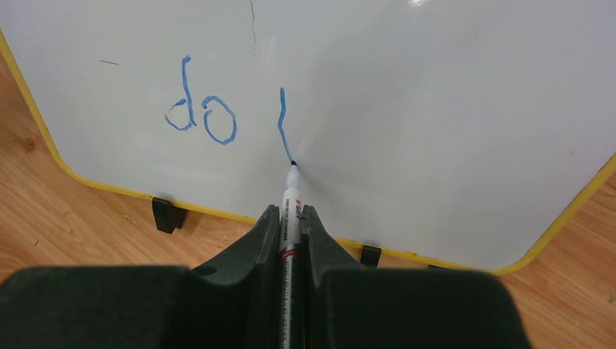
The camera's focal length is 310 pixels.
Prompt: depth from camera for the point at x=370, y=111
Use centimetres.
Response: Roughly 16.4 cm

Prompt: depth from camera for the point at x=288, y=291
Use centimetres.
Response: Roughly 9.5 cm

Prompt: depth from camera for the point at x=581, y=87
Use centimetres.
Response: Roughly 13.8 cm

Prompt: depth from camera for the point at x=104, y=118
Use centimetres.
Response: Roughly 20.0 cm

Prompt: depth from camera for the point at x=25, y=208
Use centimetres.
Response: Roughly 27.7 cm

